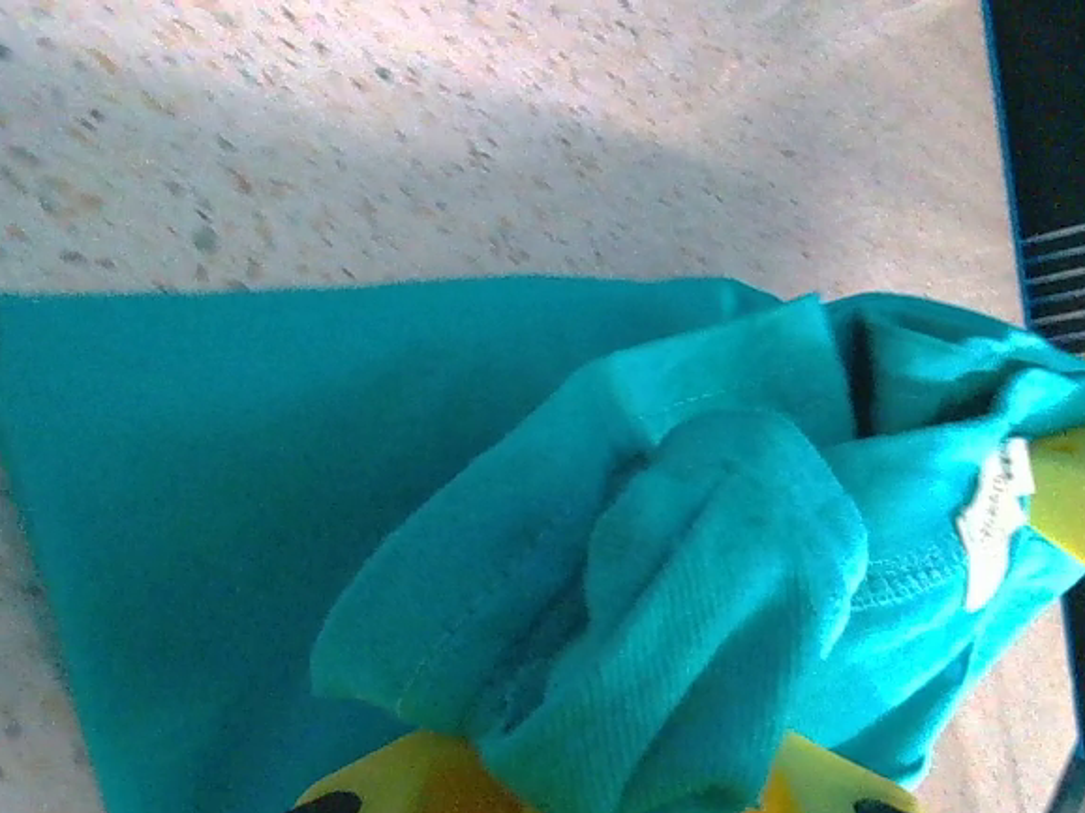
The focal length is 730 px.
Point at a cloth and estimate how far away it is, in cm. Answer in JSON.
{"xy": [567, 567], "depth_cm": 8.2}
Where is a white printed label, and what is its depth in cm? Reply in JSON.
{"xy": [993, 517], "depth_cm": 13.2}
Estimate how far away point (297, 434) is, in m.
0.143
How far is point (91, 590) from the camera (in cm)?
11.6
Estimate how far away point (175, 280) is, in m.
0.132
